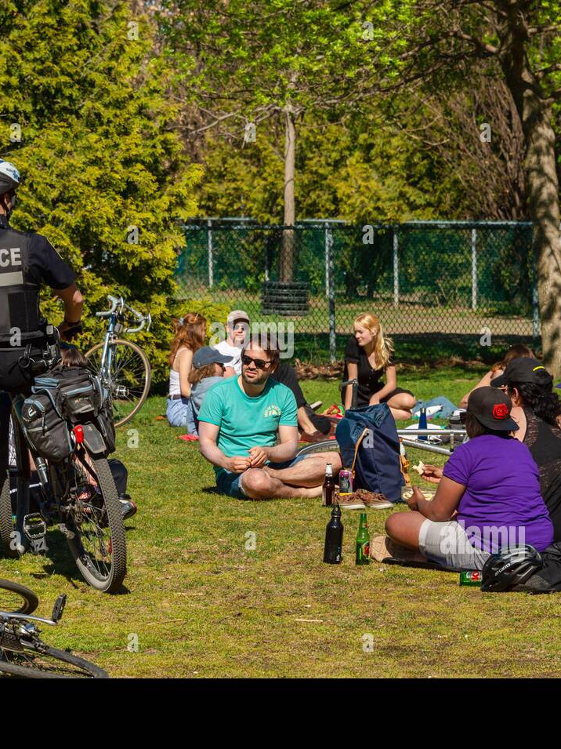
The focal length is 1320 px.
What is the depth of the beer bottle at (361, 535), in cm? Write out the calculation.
Endpoints: (363, 512), (362, 565)
Actual size ≈ 32.3 cm
Apparent size = √((363 − 362)² + (565 − 512)²) = 53 px
Depth = focal length × actual size ÷ apparent size = 1320 × 32.3 ÷ 53 = 804.5 cm
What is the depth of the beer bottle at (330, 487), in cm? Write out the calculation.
Endpoints: (330, 463), (328, 506)
Actual size ≈ 32.2 cm
Apparent size = √((330 − 328)² + (506 − 463)²) = 43 px
Depth = focal length × actual size ÷ apparent size = 1320 × 32.2 ÷ 43 = 988.5 cm
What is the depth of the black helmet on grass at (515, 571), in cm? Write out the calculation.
Endpoints: (481, 578), (543, 560)
Actual size ≈ 35.6 cm
Apparent size = √((543 − 481)² + (578 − 560)²) = 65 px
Depth = focal length × actual size ÷ apparent size = 1320 × 35.6 ÷ 65 = 723.0 cm
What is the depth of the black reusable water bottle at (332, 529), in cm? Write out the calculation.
Endpoints: (336, 502), (332, 564)
Actual size ≈ 38.0 cm
Apparent size = √((336 − 332)² + (564 − 502)²) = 62 px
Depth = focal length × actual size ÷ apparent size = 1320 × 38.0 ÷ 62 = 809.0 cm
